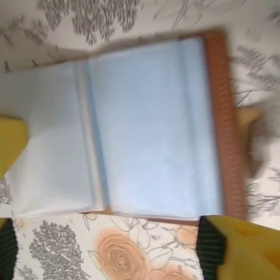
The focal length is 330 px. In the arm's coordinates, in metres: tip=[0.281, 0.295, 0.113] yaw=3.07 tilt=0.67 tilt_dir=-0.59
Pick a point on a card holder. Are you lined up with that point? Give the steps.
Card holder: at (143, 132)
Spot straight below the gripper: (207, 155)
Gap right in the picture ≈ -0.035 m
Gap up in the picture ≈ 0.009 m
Picture right, in the arm's axes = (cos(yaw), sin(yaw)) = (cos(3.07), sin(3.07)) = (-0.997, 0.072)
Picture up, in the arm's axes = (-sin(yaw), cos(yaw)) = (-0.072, -0.997)
Move = gap right × picture right + gap up × picture up = -0.035 × (-0.997, 0.072) + 0.009 × (-0.072, -0.997) = (0.034, -0.011) m
Goal = tip + move = (0.281, 0.295) + (0.034, -0.011) = (0.315, 0.284) m
Distance to move = √(0.034² + (-0.011)²) = 0.036 m
Lined up (within 0.02 m)? 0.036 ≥ 0.02, so no
